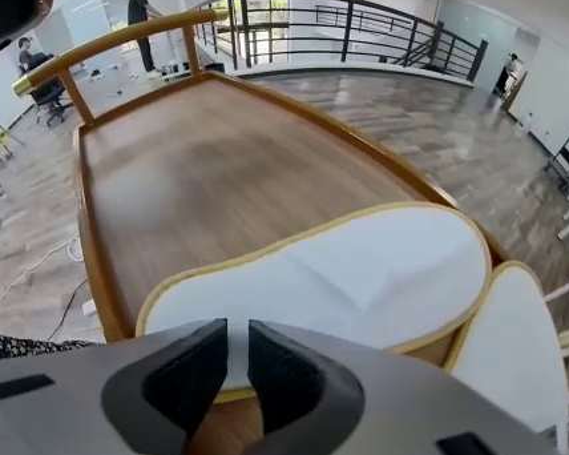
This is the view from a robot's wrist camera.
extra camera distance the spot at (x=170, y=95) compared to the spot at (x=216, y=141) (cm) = 7.5
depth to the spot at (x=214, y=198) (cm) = 16.9
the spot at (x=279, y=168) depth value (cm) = 19.9
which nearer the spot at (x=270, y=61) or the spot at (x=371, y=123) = spot at (x=371, y=123)
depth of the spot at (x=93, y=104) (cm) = 187.0
